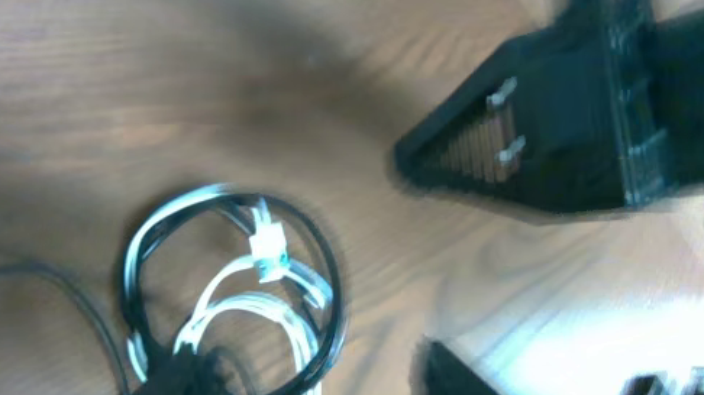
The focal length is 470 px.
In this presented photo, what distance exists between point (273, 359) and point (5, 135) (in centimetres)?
19.9

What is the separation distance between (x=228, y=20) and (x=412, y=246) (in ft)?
0.79

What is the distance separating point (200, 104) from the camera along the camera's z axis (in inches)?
12.86

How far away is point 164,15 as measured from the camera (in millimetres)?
340

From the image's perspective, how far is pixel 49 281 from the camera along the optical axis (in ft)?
0.74

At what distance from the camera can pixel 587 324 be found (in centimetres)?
50.0

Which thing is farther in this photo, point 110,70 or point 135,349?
point 110,70

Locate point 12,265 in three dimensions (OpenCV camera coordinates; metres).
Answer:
(-0.169, 0.034, 0.219)

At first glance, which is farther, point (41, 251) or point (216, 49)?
point (216, 49)

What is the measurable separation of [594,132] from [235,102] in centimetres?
27.1

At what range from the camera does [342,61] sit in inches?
17.47

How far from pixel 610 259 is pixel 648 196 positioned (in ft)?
1.72

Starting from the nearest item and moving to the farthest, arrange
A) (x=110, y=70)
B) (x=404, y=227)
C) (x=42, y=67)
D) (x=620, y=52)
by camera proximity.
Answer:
(x=620, y=52), (x=42, y=67), (x=110, y=70), (x=404, y=227)

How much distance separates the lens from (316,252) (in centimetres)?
33.4

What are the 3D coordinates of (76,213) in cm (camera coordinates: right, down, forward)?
(-15.3, 0.9, 24.7)

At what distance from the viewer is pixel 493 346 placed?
0.40 metres

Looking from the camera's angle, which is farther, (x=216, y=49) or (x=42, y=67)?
(x=216, y=49)

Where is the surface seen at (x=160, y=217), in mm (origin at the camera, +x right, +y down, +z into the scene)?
(-114, 12, 269)

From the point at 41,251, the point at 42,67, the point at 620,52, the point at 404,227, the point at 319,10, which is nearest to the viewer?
the point at 620,52

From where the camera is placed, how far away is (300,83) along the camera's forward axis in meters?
0.40

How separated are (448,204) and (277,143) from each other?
179mm

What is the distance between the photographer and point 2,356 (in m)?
0.20

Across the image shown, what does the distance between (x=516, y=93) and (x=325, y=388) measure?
0.22 m
